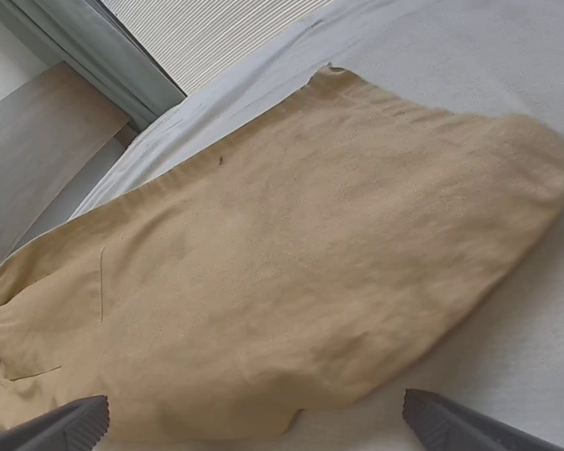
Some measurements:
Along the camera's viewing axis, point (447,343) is 3.2 inches out.
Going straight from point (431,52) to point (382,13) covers 8.4 inches.
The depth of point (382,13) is 14.2 inches.
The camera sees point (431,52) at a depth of 8.1 inches.
